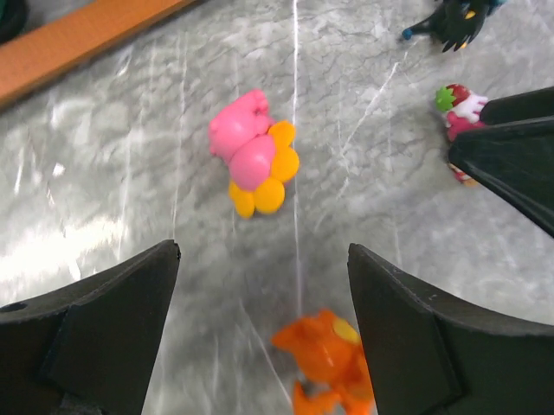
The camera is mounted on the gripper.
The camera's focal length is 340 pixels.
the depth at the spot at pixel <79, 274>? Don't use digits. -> Eighteen centimetres
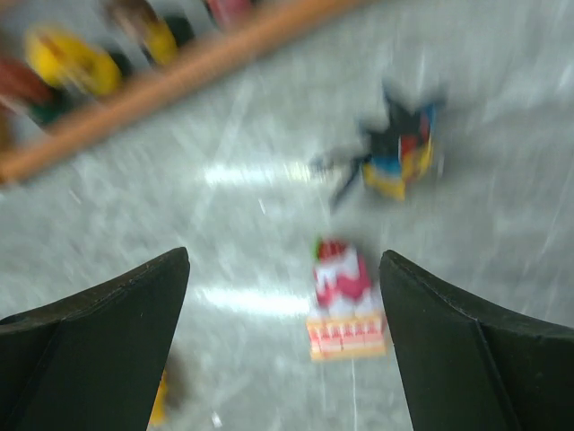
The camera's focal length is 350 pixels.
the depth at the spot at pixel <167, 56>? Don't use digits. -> Twenty-seven centimetres
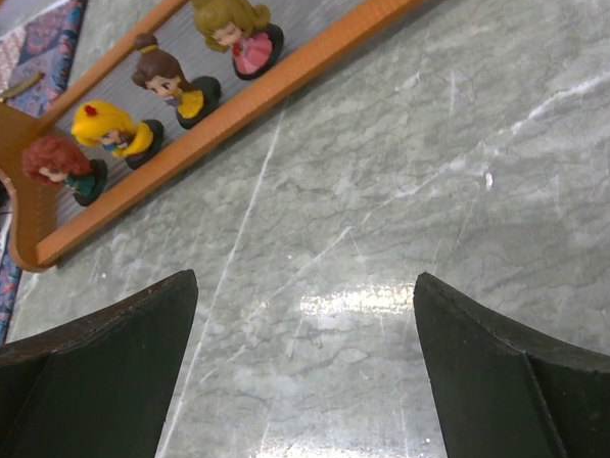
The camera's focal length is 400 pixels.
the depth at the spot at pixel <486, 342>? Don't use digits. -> Eight centimetres
